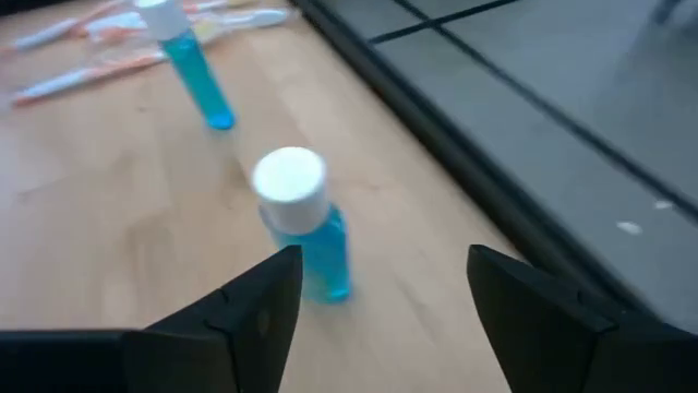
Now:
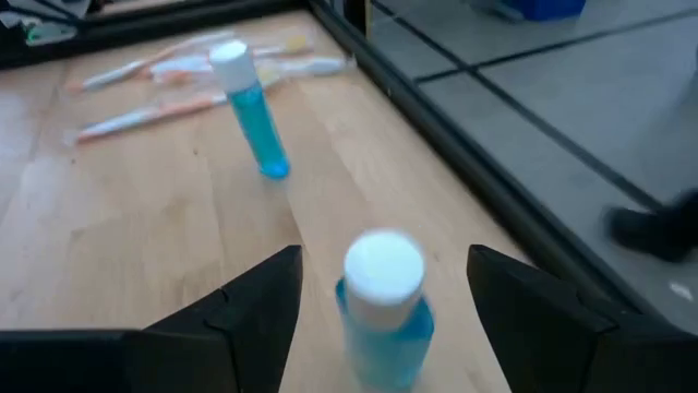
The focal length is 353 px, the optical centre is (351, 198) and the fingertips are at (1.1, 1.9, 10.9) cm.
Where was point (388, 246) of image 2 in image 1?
[292, 158]
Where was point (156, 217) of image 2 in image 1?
[105, 174]
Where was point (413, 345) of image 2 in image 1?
[332, 248]
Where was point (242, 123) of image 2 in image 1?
[184, 78]
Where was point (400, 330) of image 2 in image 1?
[314, 231]
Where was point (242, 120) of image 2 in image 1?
[183, 74]
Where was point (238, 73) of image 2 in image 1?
[168, 20]
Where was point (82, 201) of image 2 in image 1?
[26, 164]
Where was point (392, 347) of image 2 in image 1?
[312, 251]
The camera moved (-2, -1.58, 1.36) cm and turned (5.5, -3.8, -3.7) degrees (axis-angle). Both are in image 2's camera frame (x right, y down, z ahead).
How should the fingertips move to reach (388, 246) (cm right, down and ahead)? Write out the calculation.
Match in image 1: (292, 158)
Lens distortion: small
Without the rotation = (292, 158) rotated by (-5.5, 3.8, 3.7) degrees = (318, 189)
Disparity in x = 318 - 388 = -70 px
Pixels from centre = 318 - 351 = -33 px
Depth = (focal length × move right - pixels from centre × move ahead) / disparity = (353 × (-2) - (-33) × 1.36) / (-70) = (-706 - (-44.88)) / (-70) = -661.12 / (-70) = 9.4 cm
Right of the camera = (x - centre x) × depth / focal length = (388 - 351) × 9.4 / 353 = 1.0 cm
Down from the camera = (y - centre y) × depth / focal length = (246 - 198) × 9.4 / 353 = 1.3 cm
From the fingertips = (right, down, depth) - fingertips = (1.0, 1.3, 9.4) - (1.1, 1.9, 10.9) = (-0.1, -0.6, -1.5) cm
Is that point where the fingertips would close? maybe
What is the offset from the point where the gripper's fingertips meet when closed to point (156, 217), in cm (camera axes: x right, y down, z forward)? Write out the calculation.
Match in image 1: (105, 174)
Lens distortion: small
Without the rotation = (105, 174) rotated by (-5.5, 3.8, 3.7) degrees = (140, 194)
Disparity in y = 194 - 217 = -23 px
Pixels from centre = 194 - 198 = -4 px
Depth = (focal length × move down - pixels from centre × move ahead) / disparity = (353 × (-1.58) - (-4) × 1.36) / (-23) = (-557.74 - (-5.44)) / (-23) = -552.3 / (-23) = 24.0 cm
Right of the camera = (x - centre x) × depth / focal length = (156 - 351) × 24.0 / 353 = -13.3 cm
Down from the camera = (y - centre y) × depth / focal length = (217 - 198) × 24.0 / 353 = 1.3 cm
From the fingertips = (right, down, depth) - fingertips = (-13.3, 1.3, 24.0) - (1.1, 1.9, 10.9) = (-14.4, -0.6, 13.1) cm
Is that point where the fingertips would close? no
